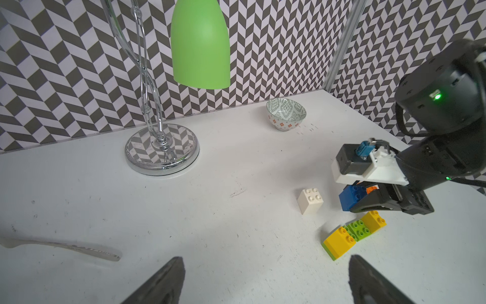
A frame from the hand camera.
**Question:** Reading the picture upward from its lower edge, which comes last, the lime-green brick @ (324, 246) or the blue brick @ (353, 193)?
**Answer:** the blue brick

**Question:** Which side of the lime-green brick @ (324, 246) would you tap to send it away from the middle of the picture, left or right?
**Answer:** left

